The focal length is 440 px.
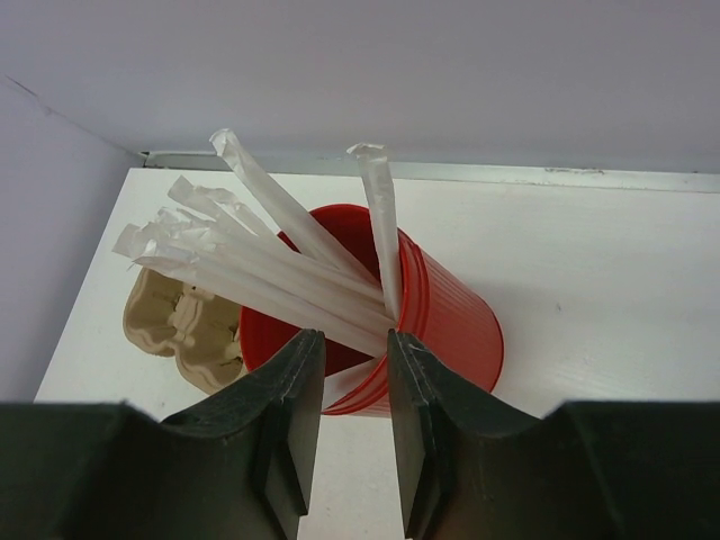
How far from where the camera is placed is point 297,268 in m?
0.24

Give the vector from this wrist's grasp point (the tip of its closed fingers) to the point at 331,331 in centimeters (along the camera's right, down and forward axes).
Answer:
(-1.1, 1.5, 8.9)

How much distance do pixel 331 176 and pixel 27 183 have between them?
0.47 m

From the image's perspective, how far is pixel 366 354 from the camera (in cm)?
25.9

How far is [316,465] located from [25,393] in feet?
1.82

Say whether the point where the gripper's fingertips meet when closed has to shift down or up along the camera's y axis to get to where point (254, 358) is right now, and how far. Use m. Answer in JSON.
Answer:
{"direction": "down", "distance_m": 0.029}

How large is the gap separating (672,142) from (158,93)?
478 mm

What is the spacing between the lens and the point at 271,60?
13.75 inches

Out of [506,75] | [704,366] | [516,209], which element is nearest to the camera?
[704,366]

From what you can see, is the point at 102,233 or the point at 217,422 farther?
the point at 102,233

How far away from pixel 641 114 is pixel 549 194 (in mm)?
78

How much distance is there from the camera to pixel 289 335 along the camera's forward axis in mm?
260

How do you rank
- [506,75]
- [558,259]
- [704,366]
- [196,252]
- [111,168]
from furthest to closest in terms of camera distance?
[111,168] > [558,259] > [506,75] > [704,366] > [196,252]

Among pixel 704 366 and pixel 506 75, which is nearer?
pixel 704 366

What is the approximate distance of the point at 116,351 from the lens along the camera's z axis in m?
0.56

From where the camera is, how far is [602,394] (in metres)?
0.27

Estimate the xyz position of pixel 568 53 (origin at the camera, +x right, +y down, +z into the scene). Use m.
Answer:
(0.120, -0.122, 0.248)

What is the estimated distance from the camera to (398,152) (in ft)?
1.41

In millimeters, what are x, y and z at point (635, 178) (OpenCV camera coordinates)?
(198, -64, 313)

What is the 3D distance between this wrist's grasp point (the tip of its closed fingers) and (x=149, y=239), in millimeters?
103

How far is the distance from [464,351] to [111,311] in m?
0.53

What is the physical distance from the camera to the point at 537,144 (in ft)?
1.12

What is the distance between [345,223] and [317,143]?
0.26 meters

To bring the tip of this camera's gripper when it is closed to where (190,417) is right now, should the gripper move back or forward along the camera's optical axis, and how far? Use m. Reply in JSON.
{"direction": "back", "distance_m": 0.075}

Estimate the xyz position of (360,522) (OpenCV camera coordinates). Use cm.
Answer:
(0.2, 18.7, 32.4)

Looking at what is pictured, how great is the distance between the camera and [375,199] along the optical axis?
172 millimetres

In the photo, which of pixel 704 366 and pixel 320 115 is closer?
pixel 704 366
